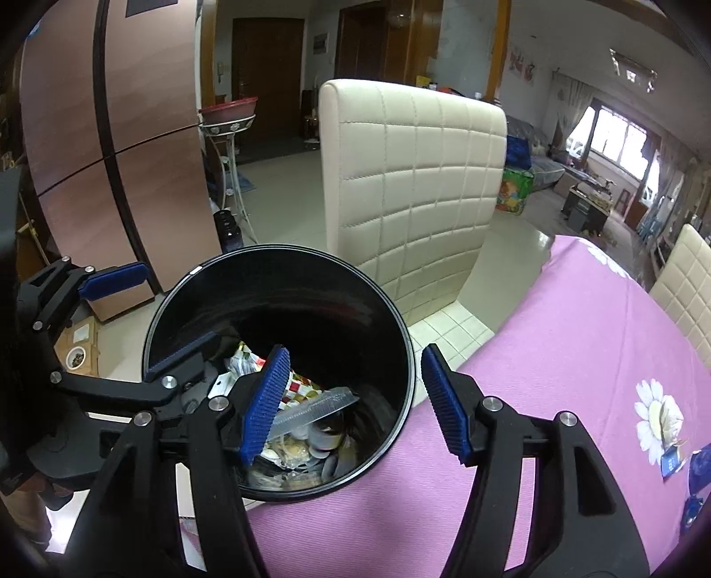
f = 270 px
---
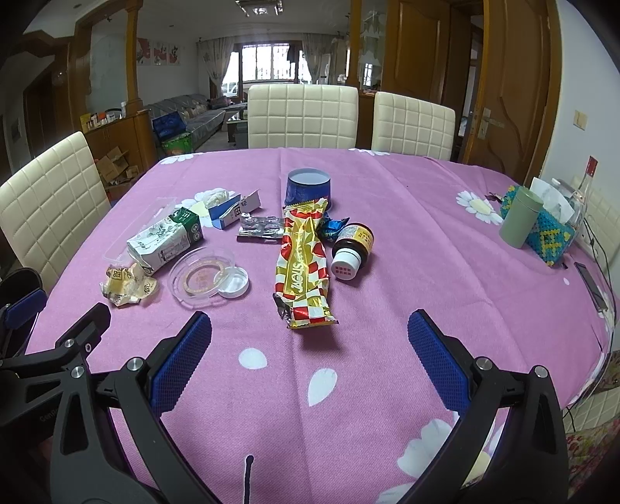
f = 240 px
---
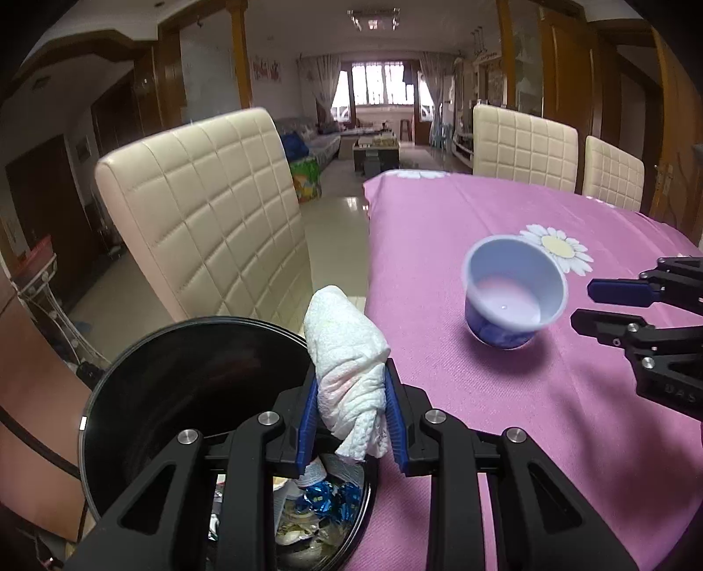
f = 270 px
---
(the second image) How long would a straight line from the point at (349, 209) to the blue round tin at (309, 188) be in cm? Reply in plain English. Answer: I'd say 8.5 centimetres.
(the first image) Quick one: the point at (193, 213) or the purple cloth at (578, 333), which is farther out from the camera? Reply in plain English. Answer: It would be the point at (193, 213).
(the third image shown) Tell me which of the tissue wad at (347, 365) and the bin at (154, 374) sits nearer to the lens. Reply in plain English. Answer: The tissue wad, it seems.
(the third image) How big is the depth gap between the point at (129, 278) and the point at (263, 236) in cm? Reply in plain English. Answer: The point at (129, 278) is 144.3 centimetres farther back.
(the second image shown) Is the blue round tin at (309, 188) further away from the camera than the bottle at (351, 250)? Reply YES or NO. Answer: YES
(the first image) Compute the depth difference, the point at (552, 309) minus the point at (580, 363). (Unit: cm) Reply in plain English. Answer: About 6.1 centimetres.
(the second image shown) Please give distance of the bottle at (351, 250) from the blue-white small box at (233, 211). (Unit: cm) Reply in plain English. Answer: Just about 19.2 centimetres.
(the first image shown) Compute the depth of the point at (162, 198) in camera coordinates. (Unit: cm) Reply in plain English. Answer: I'd estimate 92.5 centimetres.
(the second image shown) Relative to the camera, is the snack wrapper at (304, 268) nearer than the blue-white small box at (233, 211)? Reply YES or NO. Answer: YES
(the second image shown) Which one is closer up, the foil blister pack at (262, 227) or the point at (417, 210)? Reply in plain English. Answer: I'd say the foil blister pack at (262, 227).
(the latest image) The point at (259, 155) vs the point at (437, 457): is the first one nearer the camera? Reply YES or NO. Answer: NO
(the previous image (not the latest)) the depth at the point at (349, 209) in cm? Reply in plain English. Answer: Depth: 40.6 centimetres.
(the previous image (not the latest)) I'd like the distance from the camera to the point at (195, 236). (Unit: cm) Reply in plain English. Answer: The point at (195, 236) sits about 31.4 centimetres away.
